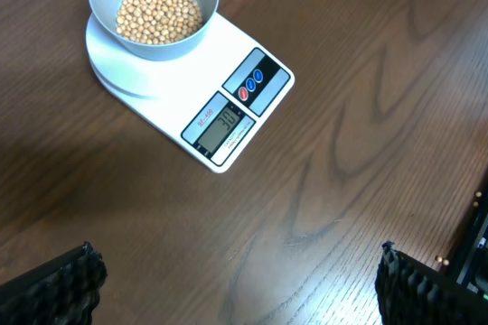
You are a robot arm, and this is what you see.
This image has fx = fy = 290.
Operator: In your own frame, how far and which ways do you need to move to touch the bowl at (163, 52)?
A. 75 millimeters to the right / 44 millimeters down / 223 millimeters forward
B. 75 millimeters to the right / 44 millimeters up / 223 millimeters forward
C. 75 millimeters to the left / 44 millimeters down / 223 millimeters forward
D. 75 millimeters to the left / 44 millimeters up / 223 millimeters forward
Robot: D
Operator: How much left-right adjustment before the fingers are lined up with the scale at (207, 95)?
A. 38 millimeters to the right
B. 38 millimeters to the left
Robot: B
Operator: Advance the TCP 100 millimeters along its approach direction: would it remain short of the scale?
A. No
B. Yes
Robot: B
